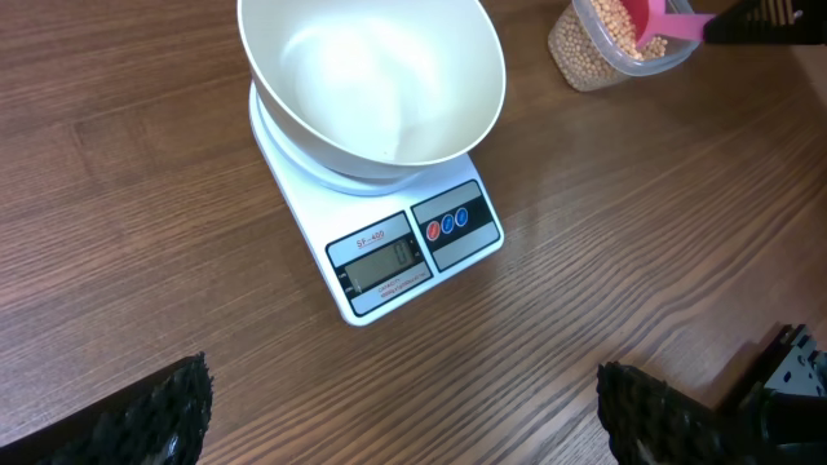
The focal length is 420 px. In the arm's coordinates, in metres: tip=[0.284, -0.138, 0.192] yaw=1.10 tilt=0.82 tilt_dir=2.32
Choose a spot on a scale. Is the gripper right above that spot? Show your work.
Scale: at (427, 246)
Where the gripper would land: (305, 368)
Offset right in the picture ≈ 0.081 m
Offset up in the picture ≈ 0.090 m
Picture right, in the arm's axes = (cos(yaw), sin(yaw)) = (cos(1.10), sin(1.10)) = (0.454, 0.891)
Picture up, in the arm's axes = (-sin(yaw), cos(yaw)) = (-0.891, 0.454)
Move = offset right × picture right + offset up × picture up = 0.081 × (0.454, 0.891) + 0.090 × (-0.891, 0.454) = (-0.043, 0.113) m
New position = tip + move = (0.284, -0.138) + (-0.043, 0.113) = (0.241, -0.025) m
Length of the move = √((-0.043)² + 0.113²) = 0.121 m
Lined up (within 0.02 m)? 0.121 ≥ 0.02, so no
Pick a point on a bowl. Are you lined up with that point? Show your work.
Bowl: at (387, 105)
Where the gripper would land: (305, 368)
Offset right in the picture ≈ 0.040 m
Offset up in the picture ≈ 0.189 m
Picture right, in the arm's axes = (cos(yaw), sin(yaw)) = (cos(1.10), sin(1.10)) = (0.454, 0.891)
Picture up, in the arm's axes = (-sin(yaw), cos(yaw)) = (-0.891, 0.454)
Move = offset right × picture right + offset up × picture up = 0.040 × (0.454, 0.891) + 0.189 × (-0.891, 0.454) = (-0.150, 0.121) m
New position = tip + move = (0.284, -0.138) + (-0.150, 0.121) = (0.134, -0.017) m
Length of the move = √((-0.150)² + 0.121²) = 0.193 m
Lined up (within 0.02 m)? 0.193 ≥ 0.02, so no
